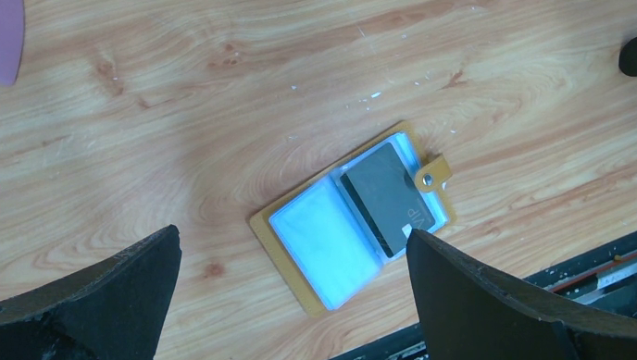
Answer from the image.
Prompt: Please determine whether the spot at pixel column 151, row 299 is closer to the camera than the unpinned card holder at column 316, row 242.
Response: Yep

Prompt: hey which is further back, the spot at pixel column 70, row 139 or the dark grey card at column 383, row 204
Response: The dark grey card at column 383, row 204

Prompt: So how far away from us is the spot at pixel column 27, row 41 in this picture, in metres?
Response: 0.273 m

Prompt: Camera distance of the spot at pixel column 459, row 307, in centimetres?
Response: 10.5 cm

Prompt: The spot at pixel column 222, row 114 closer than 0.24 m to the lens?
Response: Nope

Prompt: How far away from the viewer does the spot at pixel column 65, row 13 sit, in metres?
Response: 0.277 m

